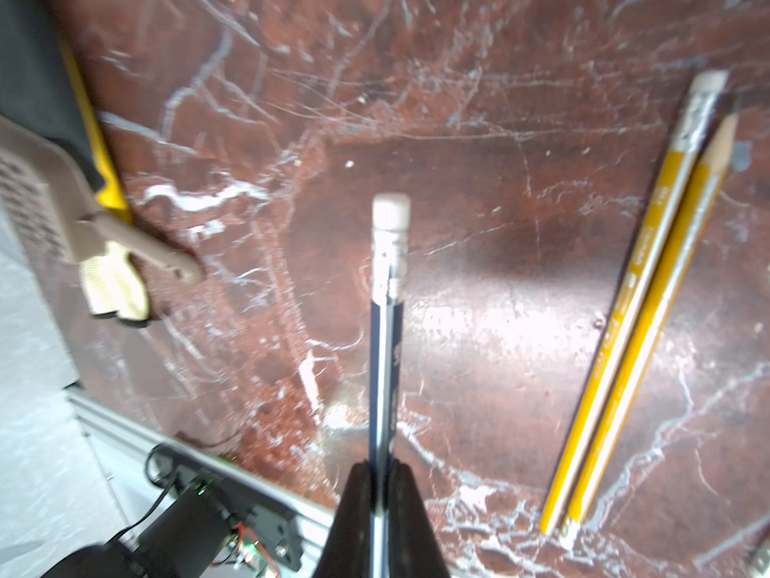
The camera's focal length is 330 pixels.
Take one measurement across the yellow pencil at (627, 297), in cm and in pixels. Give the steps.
Real span ≈ 19.0 cm
Edge pixels: (540, 528), (713, 70)
Apparent span = √((713 − 540)² + (528 − 70)²) = 490 px
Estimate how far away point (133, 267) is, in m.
0.270
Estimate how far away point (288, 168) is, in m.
0.171
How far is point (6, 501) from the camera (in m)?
0.426
